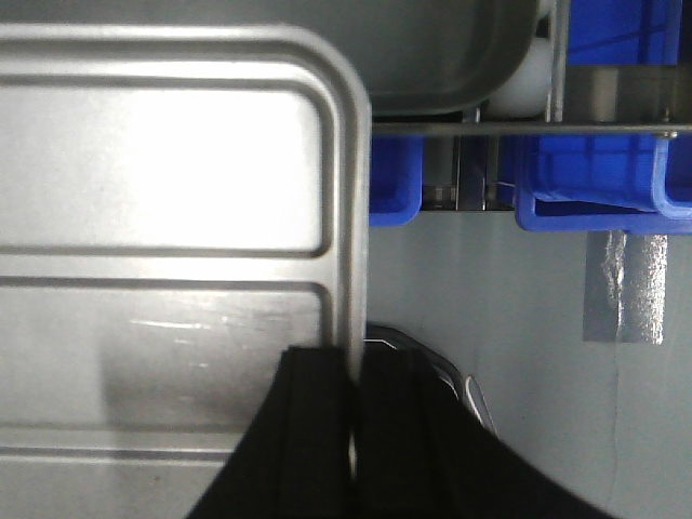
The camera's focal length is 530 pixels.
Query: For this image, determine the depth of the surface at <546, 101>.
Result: 23.2 cm
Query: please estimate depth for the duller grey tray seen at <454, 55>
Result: 21.6 cm
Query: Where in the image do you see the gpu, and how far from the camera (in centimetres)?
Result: not visible
